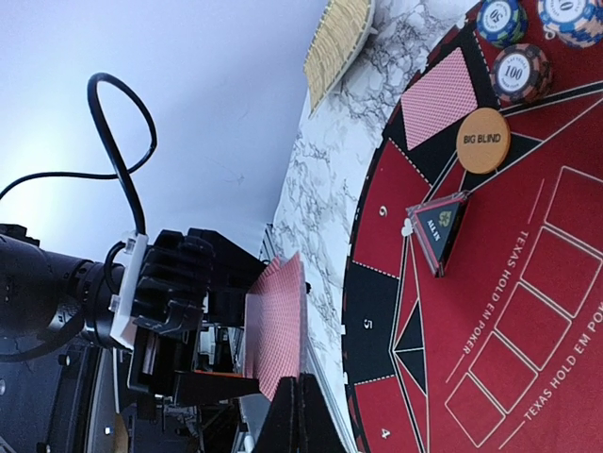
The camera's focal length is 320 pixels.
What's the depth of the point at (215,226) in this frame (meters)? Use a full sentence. The camera sees the point at (215,226) at a depth of 0.732 m.
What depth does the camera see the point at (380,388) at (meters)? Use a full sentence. The distance from the camera to the point at (380,388) is 0.281 m.
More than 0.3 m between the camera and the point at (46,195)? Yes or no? yes
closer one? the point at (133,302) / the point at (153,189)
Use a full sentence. For the point at (133,302) versus the point at (153,189), closer to the camera is the point at (133,302).
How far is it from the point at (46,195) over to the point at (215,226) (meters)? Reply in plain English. Straight-line distance, the point at (46,195) to the point at (215,226): 0.408 m.
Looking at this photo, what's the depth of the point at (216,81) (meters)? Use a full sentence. The point at (216,81) has a depth from the camera of 0.563 m.
